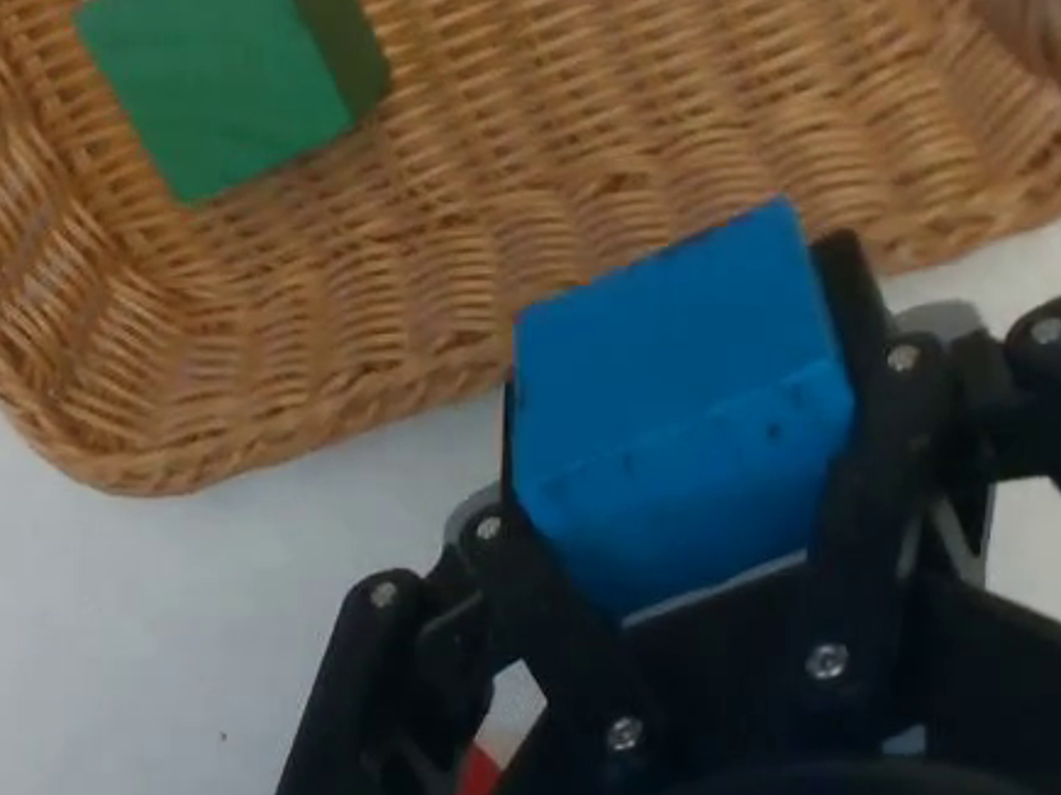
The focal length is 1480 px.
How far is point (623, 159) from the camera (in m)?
0.389
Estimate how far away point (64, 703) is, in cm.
53.1
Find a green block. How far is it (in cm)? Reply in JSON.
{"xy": [240, 62], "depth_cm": 33.6}
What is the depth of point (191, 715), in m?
0.526
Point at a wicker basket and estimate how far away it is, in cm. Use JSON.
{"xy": [593, 106], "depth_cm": 38.5}
